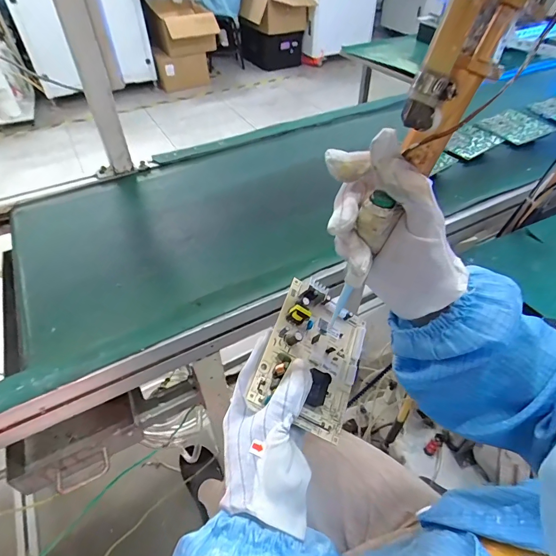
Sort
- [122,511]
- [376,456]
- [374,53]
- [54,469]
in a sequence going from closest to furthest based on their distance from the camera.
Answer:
[54,469], [376,456], [122,511], [374,53]

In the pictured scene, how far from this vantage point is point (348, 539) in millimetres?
489

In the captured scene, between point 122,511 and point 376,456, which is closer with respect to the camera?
point 376,456

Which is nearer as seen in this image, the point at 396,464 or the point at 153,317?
the point at 153,317

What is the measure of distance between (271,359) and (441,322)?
0.508 feet

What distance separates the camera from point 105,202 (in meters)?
0.694

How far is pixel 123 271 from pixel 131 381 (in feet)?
0.582

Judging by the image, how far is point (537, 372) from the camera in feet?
1.055

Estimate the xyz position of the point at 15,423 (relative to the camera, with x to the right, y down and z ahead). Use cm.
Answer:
(-29.4, 16.3, 42.0)

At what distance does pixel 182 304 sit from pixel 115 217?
0.265 metres

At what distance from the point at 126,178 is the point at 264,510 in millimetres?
661

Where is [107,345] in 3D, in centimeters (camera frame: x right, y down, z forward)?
(-21.0, 8.3, 46.1)

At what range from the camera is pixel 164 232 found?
651mm

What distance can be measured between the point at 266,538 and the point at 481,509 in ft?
0.569

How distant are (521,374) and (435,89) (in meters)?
0.248

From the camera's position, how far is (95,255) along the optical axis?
596mm

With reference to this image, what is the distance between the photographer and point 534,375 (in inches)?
12.59

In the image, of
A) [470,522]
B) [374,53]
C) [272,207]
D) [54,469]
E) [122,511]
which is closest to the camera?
[470,522]

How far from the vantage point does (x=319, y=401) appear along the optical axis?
34.5cm

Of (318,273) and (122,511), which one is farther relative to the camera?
(122,511)

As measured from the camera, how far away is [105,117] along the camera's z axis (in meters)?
0.662

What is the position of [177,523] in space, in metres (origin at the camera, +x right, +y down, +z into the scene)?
(-0.224, 0.546, 0.831)

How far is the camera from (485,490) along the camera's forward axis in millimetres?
307
